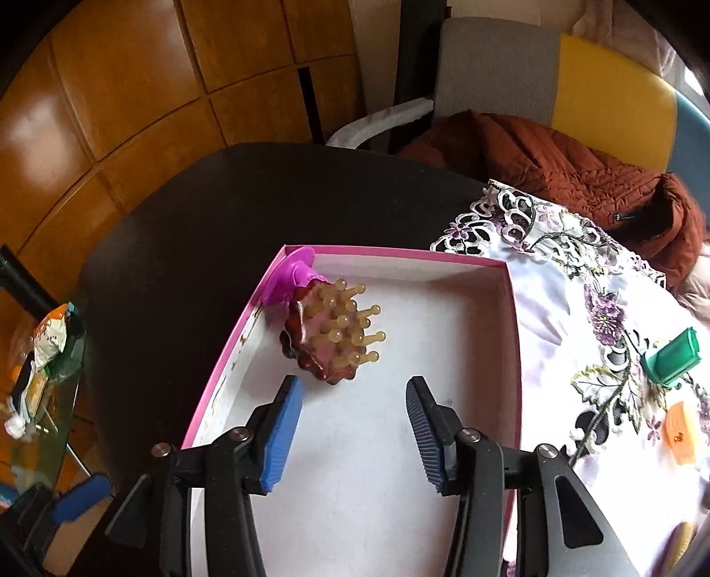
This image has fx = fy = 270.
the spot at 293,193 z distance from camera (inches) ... 13
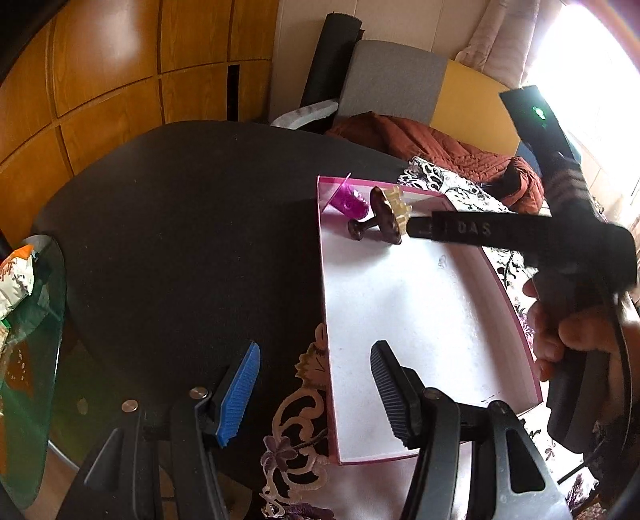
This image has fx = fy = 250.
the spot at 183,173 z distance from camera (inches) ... 13
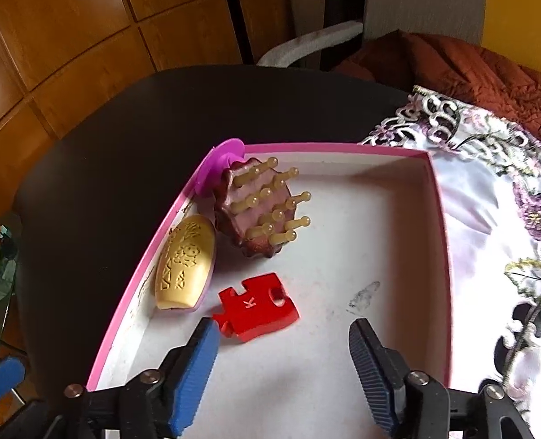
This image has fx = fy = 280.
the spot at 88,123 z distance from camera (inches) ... 21
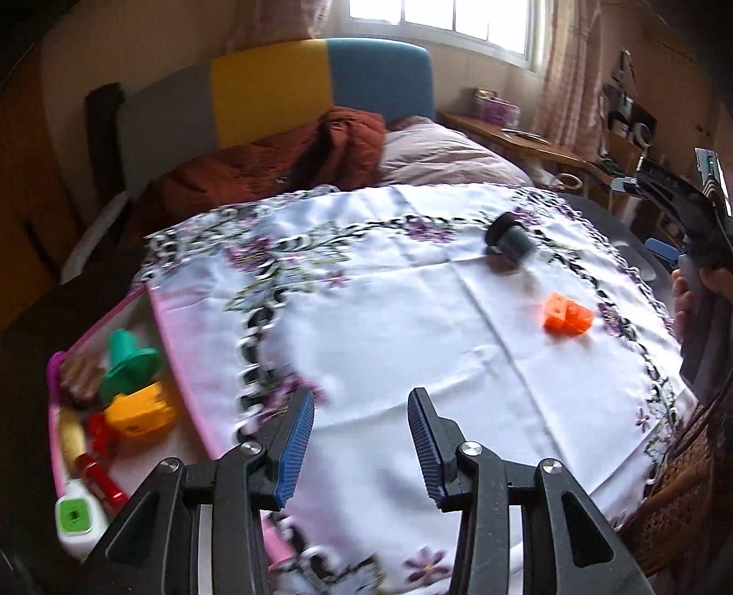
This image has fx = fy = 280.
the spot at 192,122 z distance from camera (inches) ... 23
